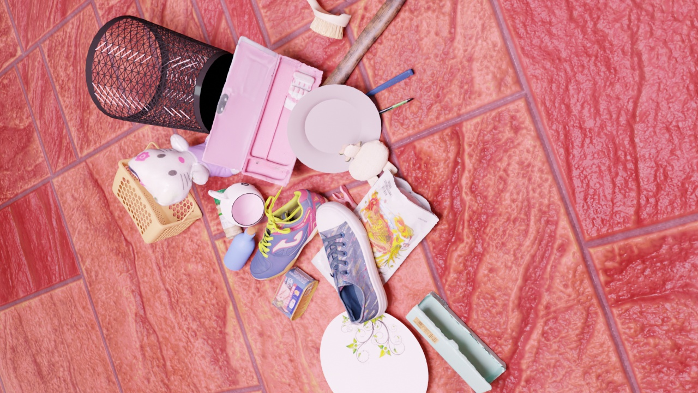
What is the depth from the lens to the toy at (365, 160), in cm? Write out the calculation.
Opposite edges: (351, 144), (372, 186)
Actual size across the view ≈ 8.7 cm
Size in the image = √((372 − 351)² + (186 − 144)²) = 47 px
Focal length ≈ 500 px
Distance = focal length × actual size / size in the image = 500 × 8.7 / 47 = 92.6 cm
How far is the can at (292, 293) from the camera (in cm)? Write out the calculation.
Opposite edges: (304, 272), (283, 314)
Actual size across the view ≈ 9.7 cm
Size in the image = √((304 − 283)² + (314 − 272)²) = 47 px
Distance = focal length × actual size / size in the image = 500 × 9.7 / 47 = 103.2 cm
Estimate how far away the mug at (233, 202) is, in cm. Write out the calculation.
Opposite edges: (208, 194), (261, 194)
Actual size across the view ≈ 11.0 cm
Size in the image = 261 − 208 = 53 px
Distance = focal length × actual size / size in the image = 500 × 11.0 / 53 = 103.8 cm
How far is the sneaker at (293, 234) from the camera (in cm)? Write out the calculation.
Opposite edges: (299, 189), (272, 278)
Actual size across the view ≈ 18.6 cm
Size in the image = √((299 − 272)² + (278 − 189)²) = 93 px
Distance = focal length × actual size / size in the image = 500 × 18.6 / 93 = 100.0 cm
